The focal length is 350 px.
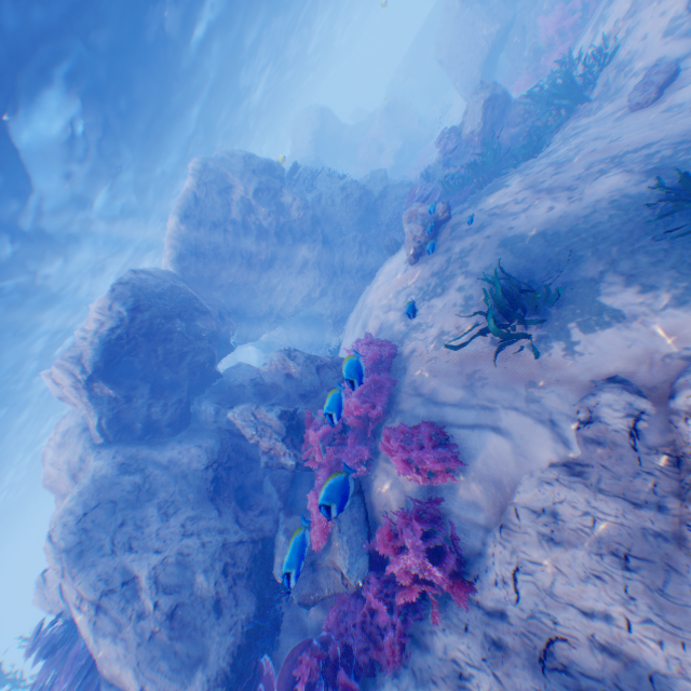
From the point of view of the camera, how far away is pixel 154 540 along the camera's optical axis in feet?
23.4

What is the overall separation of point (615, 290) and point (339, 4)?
4084 cm

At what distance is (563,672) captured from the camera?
394 centimetres

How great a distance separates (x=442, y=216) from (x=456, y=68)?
17.2 meters

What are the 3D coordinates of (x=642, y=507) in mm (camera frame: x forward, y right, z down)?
(4234, 3646, 1991)

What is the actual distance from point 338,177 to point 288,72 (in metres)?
21.6

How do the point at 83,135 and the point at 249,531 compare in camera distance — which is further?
the point at 83,135

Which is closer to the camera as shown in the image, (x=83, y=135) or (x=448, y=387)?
(x=448, y=387)

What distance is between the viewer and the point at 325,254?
15.6 meters

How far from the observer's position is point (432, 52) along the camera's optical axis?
110 ft

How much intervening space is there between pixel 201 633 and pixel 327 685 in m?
2.90

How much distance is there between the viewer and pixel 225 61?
1783 cm

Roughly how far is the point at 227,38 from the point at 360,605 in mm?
22647

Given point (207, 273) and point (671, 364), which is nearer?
point (671, 364)

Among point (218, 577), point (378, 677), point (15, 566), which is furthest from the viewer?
point (15, 566)

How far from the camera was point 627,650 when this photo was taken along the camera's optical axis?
148 inches

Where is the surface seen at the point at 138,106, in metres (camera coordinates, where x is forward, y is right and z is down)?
(13.48, -8.07, -9.33)

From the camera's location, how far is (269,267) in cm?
1516

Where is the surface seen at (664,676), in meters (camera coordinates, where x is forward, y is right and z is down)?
(3.59, 3.32, 3.44)

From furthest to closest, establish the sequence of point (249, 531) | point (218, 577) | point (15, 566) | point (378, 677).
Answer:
point (15, 566) > point (249, 531) > point (218, 577) > point (378, 677)

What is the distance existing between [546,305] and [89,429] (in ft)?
38.3

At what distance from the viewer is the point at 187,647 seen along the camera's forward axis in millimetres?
6148

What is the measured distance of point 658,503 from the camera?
13.8 feet
